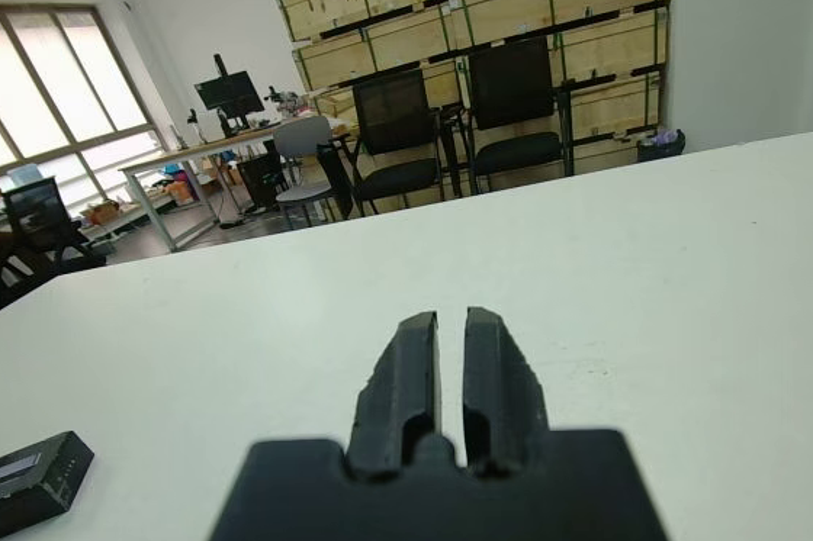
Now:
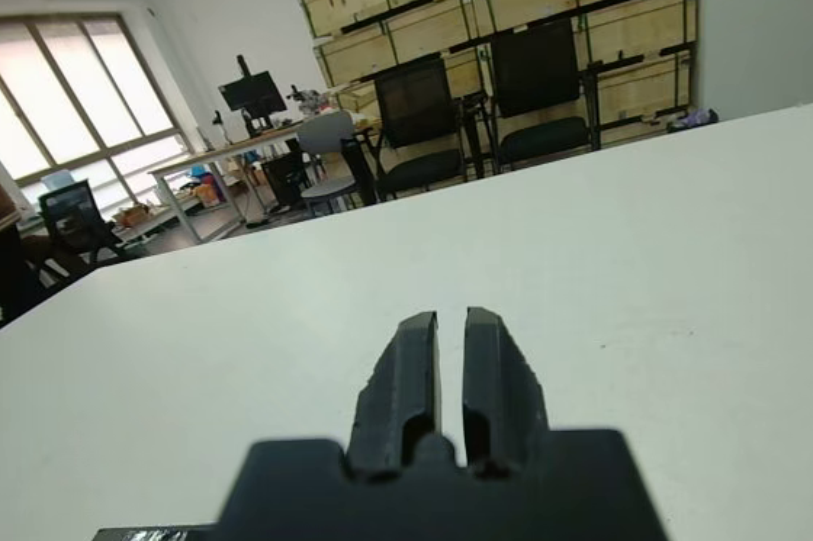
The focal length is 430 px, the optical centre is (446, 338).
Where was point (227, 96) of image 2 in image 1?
[203, 94]
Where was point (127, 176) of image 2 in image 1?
[96, 171]
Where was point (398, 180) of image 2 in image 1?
[375, 187]
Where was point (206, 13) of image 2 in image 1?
[184, 10]
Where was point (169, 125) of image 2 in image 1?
[142, 121]
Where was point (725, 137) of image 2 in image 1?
[668, 174]
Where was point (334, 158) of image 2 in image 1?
[310, 162]
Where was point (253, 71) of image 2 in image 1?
[230, 71]
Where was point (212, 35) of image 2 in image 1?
[189, 32]
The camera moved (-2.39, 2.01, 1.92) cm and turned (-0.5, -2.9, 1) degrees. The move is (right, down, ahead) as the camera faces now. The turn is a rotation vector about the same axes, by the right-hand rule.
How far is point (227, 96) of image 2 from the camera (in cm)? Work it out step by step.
Same point in image 1: (203, 94)
Lens distortion: small
Without the rotation = (203, 94) rotated by (0.5, 2.9, -1) degrees = (226, 100)
Shift in y = 100 - 96 = 4 px, too small to triangulate
Estimated depth ≈ 338.3 cm
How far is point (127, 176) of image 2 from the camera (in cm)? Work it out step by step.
Same point in image 1: (96, 171)
Lens distortion: small
Without the rotation = (96, 171) rotated by (0.5, 2.9, -1) degrees = (127, 179)
Shift in y = 179 - 176 = 3 px, too small to triangulate
Estimated depth ≈ 400.6 cm
